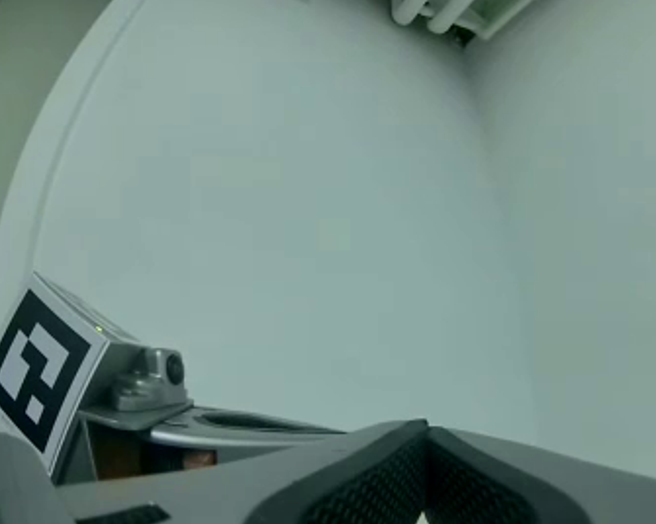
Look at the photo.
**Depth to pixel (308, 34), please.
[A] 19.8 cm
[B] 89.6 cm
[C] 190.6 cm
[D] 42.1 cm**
B

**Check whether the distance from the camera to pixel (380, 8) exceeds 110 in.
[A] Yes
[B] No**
B

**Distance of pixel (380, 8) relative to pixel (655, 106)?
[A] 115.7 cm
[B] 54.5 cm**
A

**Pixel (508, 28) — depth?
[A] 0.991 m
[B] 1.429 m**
A

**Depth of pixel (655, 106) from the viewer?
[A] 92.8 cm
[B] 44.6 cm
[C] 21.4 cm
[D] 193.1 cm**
B

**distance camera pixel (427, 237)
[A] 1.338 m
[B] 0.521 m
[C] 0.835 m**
C

